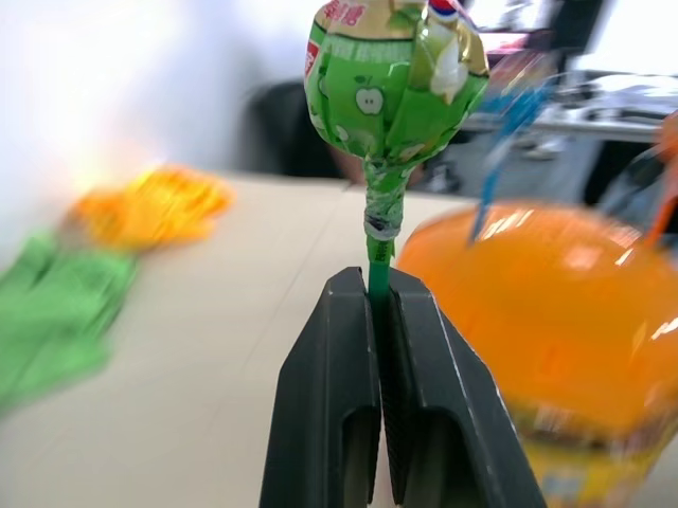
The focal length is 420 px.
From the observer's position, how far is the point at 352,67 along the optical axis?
0.250ft

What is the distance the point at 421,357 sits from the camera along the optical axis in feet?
0.21

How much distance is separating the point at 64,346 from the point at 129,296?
104mm

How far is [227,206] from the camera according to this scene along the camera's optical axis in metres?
0.73

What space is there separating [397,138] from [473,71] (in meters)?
0.02

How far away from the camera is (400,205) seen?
0.277ft

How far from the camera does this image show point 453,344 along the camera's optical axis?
2.66 inches

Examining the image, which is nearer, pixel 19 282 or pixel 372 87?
pixel 372 87

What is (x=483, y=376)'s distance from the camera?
0.06 metres

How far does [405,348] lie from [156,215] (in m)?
0.58

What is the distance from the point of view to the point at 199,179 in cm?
74.0

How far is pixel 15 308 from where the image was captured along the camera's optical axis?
447mm

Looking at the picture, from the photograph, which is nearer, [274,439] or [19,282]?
[274,439]

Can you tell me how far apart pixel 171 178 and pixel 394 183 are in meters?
0.72

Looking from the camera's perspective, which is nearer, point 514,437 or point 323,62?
point 514,437

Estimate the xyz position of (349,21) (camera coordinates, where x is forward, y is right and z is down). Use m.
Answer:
(0.078, 0.002, -0.044)

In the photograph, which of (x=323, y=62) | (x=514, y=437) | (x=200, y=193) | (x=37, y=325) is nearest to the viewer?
(x=514, y=437)

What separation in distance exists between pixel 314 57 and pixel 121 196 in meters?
0.66

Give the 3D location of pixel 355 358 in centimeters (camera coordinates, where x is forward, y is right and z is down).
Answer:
(6.4, 0.3, 1.6)

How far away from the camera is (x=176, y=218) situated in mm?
595

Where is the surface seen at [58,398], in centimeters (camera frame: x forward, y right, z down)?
(38.4, -26.0, 13.4)

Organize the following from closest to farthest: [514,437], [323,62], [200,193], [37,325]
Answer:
1. [514,437]
2. [323,62]
3. [37,325]
4. [200,193]
